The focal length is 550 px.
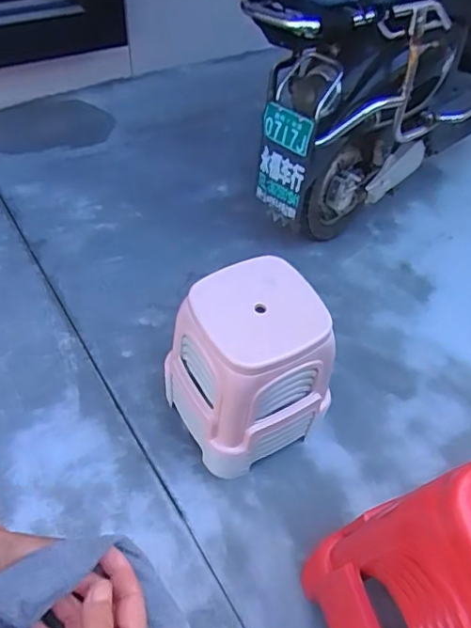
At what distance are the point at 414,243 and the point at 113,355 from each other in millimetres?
1033

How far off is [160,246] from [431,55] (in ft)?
3.082

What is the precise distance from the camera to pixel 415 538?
0.750m

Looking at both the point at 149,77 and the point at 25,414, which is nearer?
the point at 25,414

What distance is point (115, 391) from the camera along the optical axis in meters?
1.422

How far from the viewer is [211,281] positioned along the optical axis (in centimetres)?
115.5

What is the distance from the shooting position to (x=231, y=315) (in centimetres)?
112.4

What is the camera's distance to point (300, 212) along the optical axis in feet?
5.093

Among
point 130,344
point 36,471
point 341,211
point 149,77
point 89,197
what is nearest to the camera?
point 36,471

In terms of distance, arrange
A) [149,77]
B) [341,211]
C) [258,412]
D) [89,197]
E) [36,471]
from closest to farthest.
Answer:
1. [258,412]
2. [36,471]
3. [341,211]
4. [89,197]
5. [149,77]

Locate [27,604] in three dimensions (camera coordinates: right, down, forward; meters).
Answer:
(-0.125, 0.176, 0.317)

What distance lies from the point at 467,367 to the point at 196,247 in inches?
36.22

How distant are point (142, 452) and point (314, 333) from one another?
22.10 inches

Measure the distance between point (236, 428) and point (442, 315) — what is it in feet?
2.653

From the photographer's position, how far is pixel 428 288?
65.99 inches

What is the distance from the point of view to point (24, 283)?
5.289 ft

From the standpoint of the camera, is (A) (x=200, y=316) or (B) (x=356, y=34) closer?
(A) (x=200, y=316)

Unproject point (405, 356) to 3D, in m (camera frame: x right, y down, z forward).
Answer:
(0.489, 0.129, 1.545)

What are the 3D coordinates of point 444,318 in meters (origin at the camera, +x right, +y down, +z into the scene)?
(0.624, 0.020, 1.615)

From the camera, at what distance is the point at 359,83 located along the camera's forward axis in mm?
1427

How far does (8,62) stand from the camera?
6.478 feet

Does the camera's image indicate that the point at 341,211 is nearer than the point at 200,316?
No

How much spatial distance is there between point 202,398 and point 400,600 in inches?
21.92
